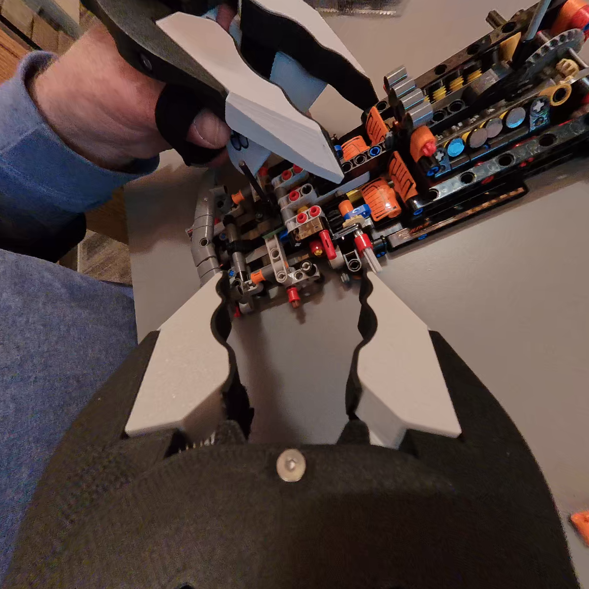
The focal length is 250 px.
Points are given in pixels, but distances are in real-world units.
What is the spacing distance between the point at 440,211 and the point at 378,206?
0.033m

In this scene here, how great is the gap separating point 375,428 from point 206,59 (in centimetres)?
15.7

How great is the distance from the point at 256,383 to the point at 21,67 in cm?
26.5

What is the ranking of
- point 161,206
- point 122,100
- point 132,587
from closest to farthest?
point 132,587
point 122,100
point 161,206

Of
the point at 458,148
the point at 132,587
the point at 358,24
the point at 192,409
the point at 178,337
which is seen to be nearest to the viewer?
the point at 132,587

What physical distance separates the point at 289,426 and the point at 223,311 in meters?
0.094

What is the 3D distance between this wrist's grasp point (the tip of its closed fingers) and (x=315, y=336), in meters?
0.044

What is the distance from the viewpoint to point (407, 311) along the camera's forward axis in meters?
0.099

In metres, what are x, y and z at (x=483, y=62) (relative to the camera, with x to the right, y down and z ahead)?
(0.094, -0.116, 0.123)

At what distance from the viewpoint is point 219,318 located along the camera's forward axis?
97mm

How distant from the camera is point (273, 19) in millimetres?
130

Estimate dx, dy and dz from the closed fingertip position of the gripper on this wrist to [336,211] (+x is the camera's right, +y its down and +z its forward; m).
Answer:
(0.025, -0.036, -0.002)

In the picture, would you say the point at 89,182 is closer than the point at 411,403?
No

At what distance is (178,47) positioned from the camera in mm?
105

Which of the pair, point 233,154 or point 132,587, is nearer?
point 132,587

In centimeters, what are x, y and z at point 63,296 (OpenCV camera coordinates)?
(-18.7, 0.2, 20.0)

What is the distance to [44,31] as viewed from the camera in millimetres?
2563

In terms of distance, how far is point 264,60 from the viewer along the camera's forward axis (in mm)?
153

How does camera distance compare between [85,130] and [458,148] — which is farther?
[85,130]

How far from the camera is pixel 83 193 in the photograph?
0.221m

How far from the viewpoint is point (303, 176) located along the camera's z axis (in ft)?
0.494

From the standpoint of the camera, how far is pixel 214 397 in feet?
0.219

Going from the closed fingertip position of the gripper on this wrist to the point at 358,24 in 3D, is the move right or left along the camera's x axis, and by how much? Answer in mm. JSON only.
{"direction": "right", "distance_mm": 51}

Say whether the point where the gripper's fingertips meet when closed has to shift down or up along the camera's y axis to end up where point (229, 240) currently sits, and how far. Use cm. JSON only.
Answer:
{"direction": "up", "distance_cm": 2.1}

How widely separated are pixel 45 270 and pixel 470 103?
0.312 m

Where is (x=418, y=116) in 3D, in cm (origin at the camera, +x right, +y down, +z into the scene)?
(5.4, -7.8, 10.7)

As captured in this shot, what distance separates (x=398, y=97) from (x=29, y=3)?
4729 mm
